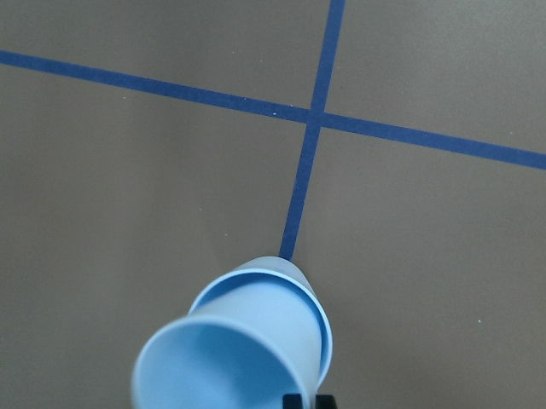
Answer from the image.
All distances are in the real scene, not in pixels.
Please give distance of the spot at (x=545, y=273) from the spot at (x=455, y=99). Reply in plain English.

The distance from the spot at (x=545, y=273) to the spot at (x=455, y=99) is 5.2 in.

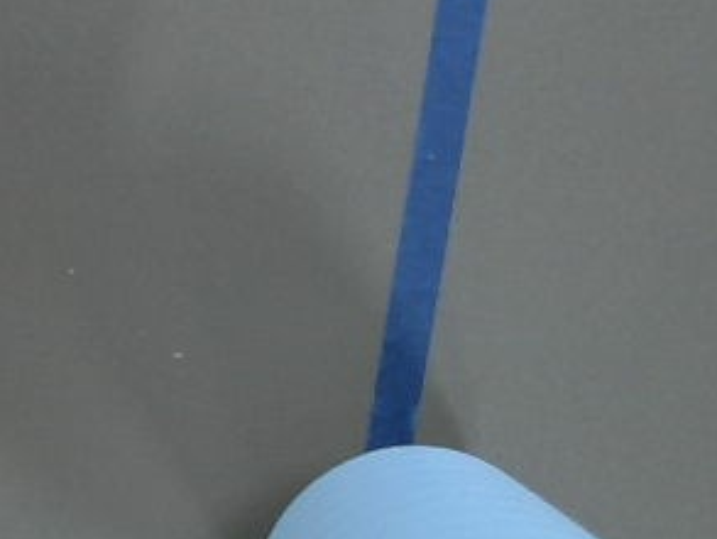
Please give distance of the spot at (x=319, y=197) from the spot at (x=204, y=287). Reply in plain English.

The distance from the spot at (x=319, y=197) to the spot at (x=204, y=287) is 1.1 in.

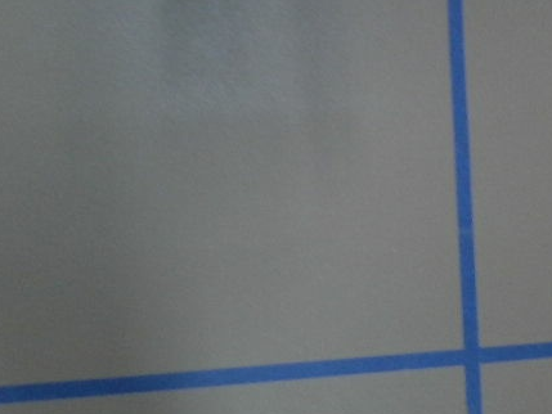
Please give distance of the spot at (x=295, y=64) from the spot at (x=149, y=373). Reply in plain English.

The distance from the spot at (x=295, y=64) to the spot at (x=149, y=373) is 8.0 in.

